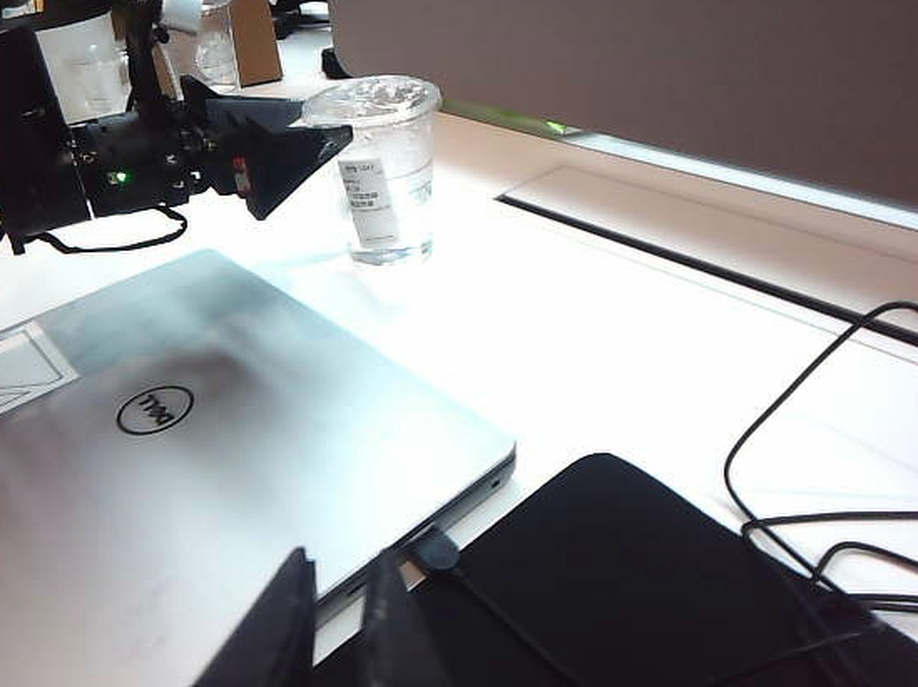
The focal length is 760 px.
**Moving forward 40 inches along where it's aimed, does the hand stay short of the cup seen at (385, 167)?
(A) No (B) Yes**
(A)

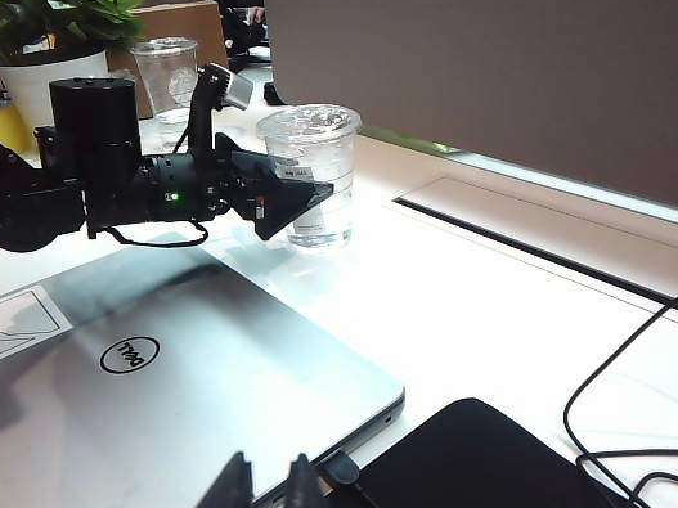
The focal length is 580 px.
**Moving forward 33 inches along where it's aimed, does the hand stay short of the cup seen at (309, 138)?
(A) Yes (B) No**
(B)

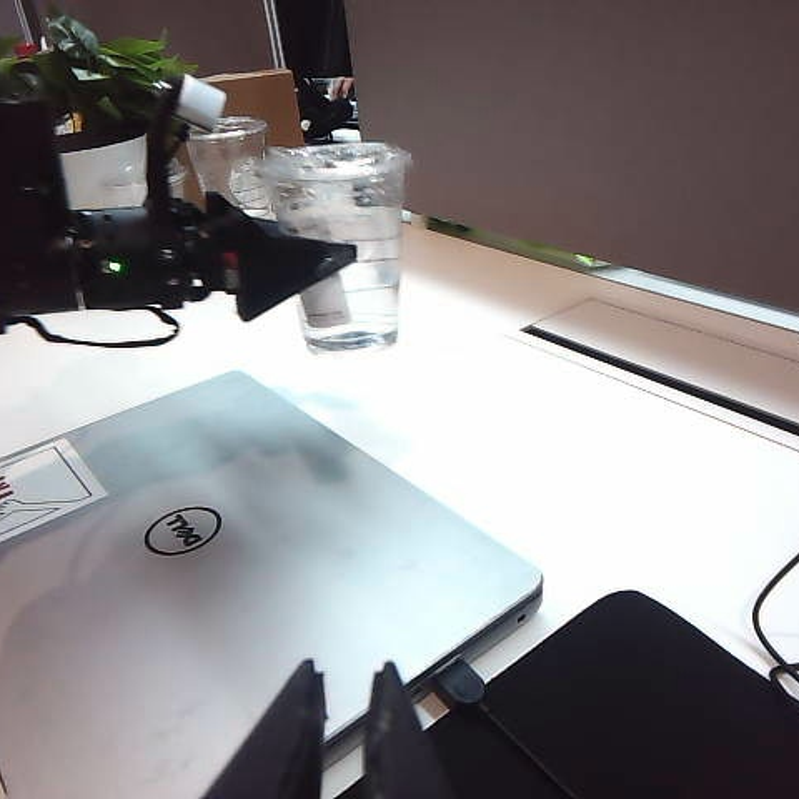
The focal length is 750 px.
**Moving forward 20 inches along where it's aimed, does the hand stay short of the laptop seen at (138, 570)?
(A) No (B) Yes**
(A)

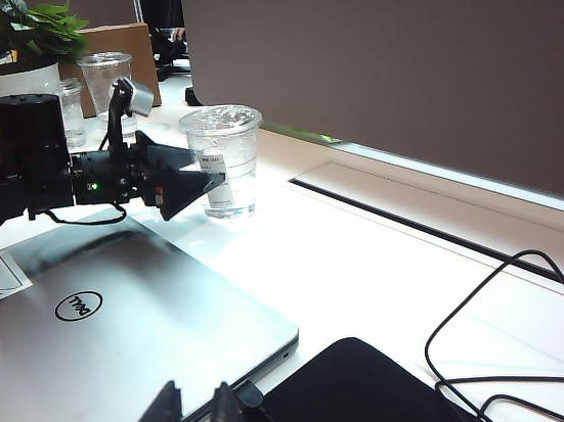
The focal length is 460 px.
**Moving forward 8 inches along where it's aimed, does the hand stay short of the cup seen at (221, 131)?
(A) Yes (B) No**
(A)

